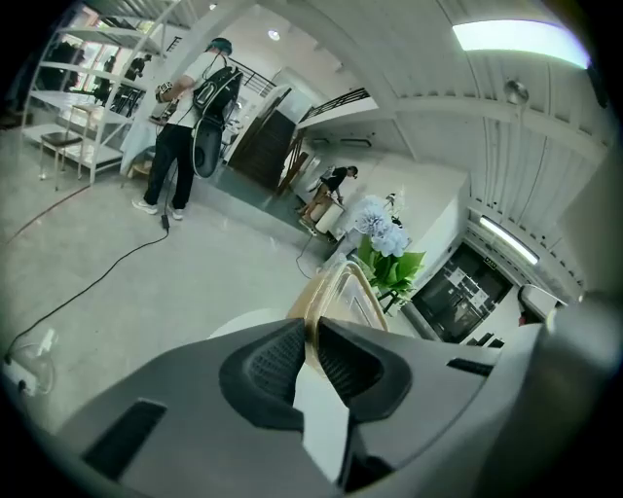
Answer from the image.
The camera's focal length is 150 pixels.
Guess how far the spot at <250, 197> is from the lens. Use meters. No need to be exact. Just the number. 2.13
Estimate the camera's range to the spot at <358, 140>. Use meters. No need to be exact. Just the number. 2.97
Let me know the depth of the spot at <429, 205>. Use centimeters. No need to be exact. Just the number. 200
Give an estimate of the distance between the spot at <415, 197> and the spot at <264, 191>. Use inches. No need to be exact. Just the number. 118
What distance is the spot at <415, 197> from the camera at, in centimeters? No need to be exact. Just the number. 224
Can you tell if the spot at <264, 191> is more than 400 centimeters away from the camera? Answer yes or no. no
